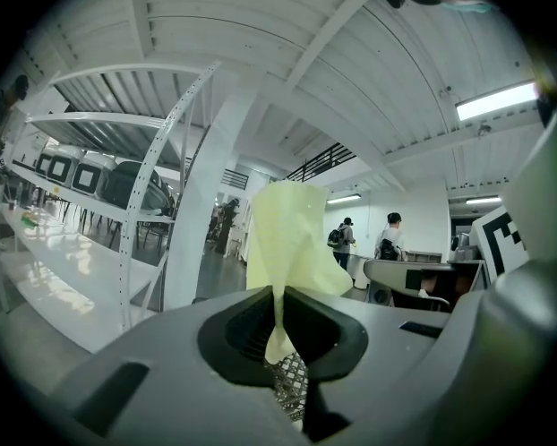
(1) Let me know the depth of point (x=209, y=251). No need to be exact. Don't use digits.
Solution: three hundred thirty-three centimetres
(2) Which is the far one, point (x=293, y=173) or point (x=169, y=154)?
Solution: point (x=293, y=173)
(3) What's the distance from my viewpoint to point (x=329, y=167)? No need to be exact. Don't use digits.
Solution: three hundred sixty-six centimetres
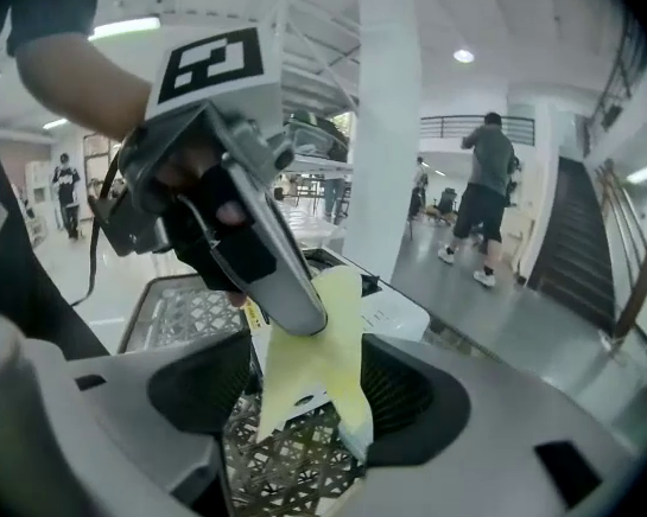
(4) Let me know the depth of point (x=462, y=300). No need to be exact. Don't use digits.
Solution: one hundred thirty-seven centimetres
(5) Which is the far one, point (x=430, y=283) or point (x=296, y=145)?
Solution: point (x=430, y=283)
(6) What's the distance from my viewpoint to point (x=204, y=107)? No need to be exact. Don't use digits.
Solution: six centimetres
